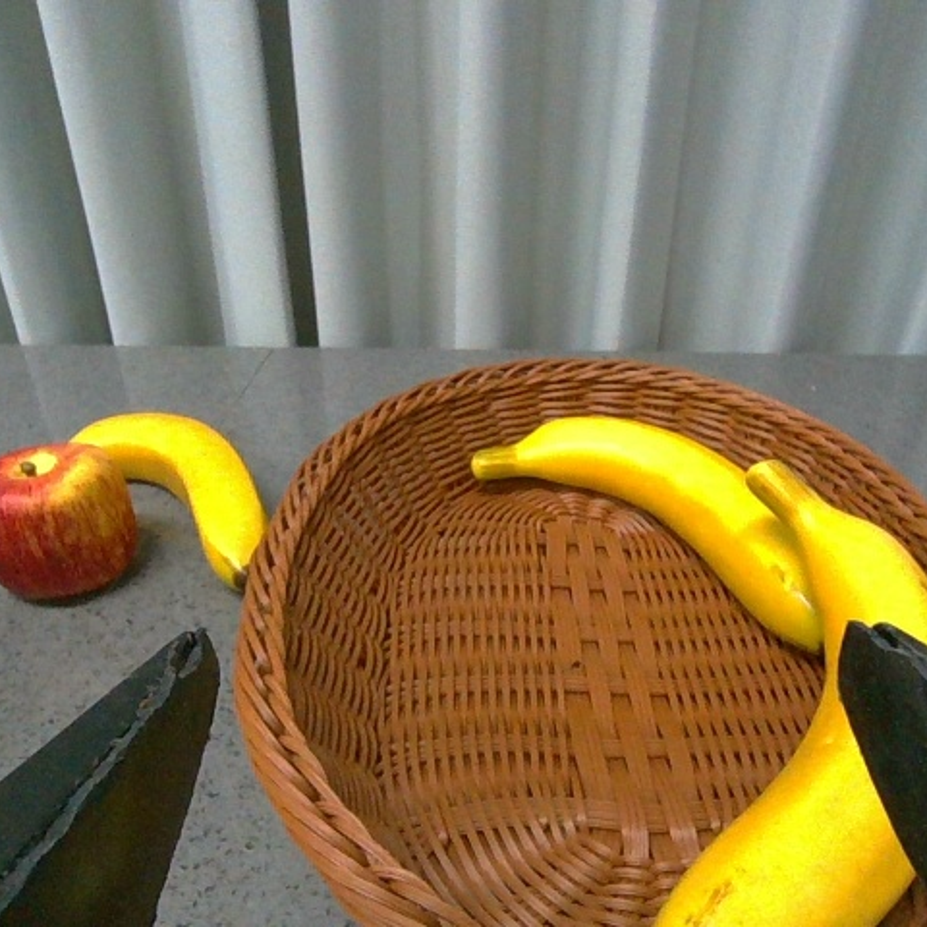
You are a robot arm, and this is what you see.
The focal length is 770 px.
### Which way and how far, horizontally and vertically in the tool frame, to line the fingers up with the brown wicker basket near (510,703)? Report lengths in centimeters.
1.7 cm right and 14.5 cm down

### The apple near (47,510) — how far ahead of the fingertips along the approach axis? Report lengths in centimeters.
19.4 cm

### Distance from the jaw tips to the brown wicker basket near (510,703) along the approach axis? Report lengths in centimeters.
12.6 cm

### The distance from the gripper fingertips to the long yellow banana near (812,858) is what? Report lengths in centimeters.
13.5 cm

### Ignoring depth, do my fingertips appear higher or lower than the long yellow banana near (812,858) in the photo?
higher

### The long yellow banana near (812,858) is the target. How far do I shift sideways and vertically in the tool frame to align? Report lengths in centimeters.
8.1 cm right and 10.2 cm down

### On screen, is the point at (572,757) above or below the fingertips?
below

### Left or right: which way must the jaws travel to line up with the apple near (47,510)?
left

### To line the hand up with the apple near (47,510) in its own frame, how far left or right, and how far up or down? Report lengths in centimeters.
17.4 cm left and 10.5 cm down

